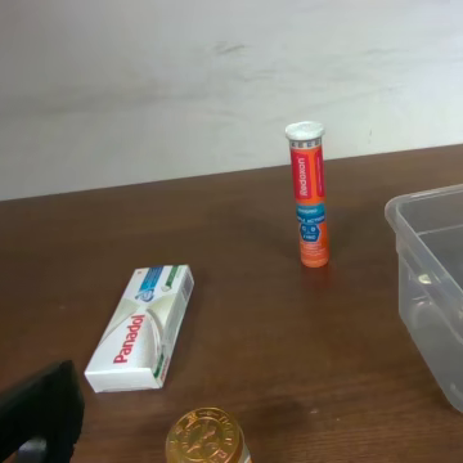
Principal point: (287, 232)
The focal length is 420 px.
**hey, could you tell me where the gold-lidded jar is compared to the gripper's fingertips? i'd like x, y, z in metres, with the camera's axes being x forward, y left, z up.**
(0.114, 0.041, -0.071)

